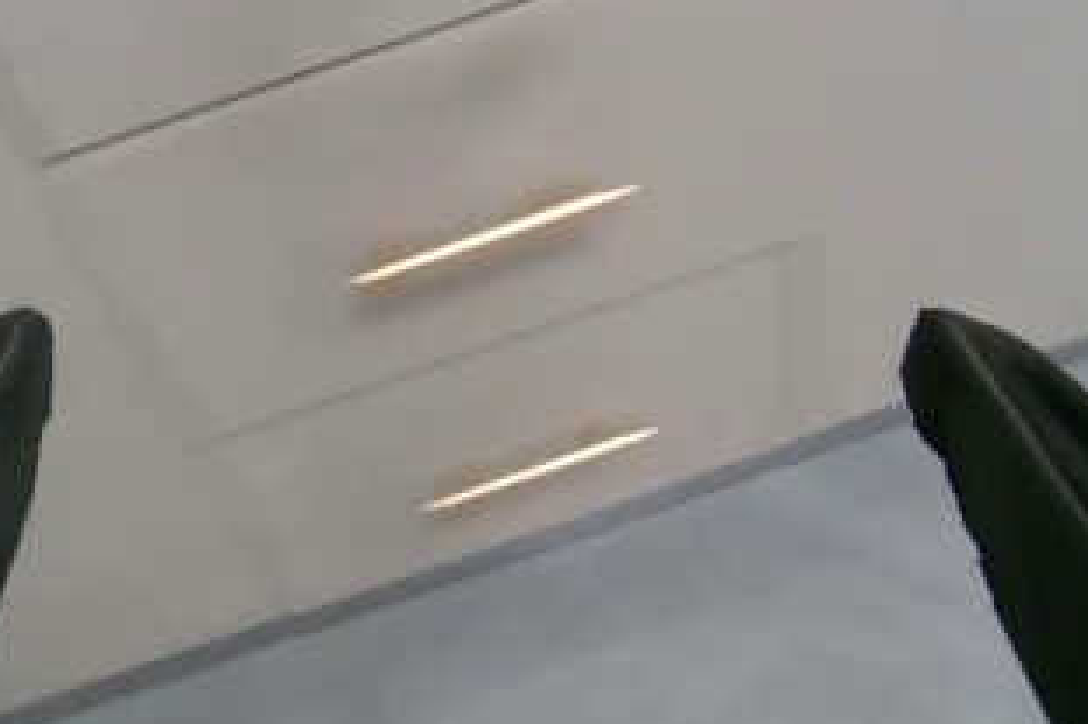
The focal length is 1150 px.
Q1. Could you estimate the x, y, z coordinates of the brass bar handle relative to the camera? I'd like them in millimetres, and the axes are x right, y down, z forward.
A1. (-3, -55, 656)

